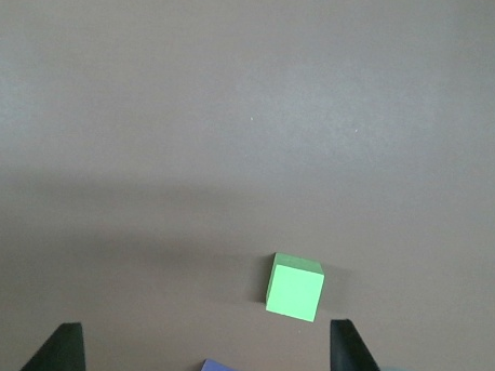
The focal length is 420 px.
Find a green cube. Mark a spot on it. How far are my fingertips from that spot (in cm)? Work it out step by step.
Where the fingertips would meet: at (208, 325), depth ≈ 16.4 cm
Green cube: at (295, 288), depth ≈ 50.7 cm
Ahead = object depth - fingertip depth = 50.7 - 16.4 = 34.3 cm
Right of the fingertips ≈ 8.3 cm
Down from the fingertips ≈ 7.9 cm
Distance = √(ahead² + right² + down²) = √(34.3² + 8.3² + 7.9²) = 36.2 cm
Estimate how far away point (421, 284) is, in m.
0.557
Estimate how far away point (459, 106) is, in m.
0.540
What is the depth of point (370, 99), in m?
0.543
